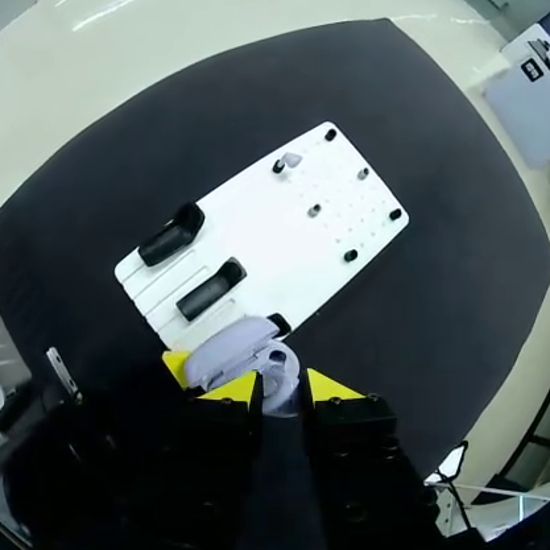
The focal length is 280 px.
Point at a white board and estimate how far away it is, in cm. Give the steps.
Location: (290, 249)
Edges: (217, 188), (312, 313)
Span in pixels = sqrt((312 - 217)^2 + (313 - 188)^2) = 157 px
Real span ≈ 15.7 cm
Distance from the camera = focal length * real span / span in pixels = 280 * 15.7 / 157 = 28.0 cm
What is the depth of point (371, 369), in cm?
29.1
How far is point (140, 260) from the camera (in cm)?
23.9
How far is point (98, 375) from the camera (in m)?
0.22
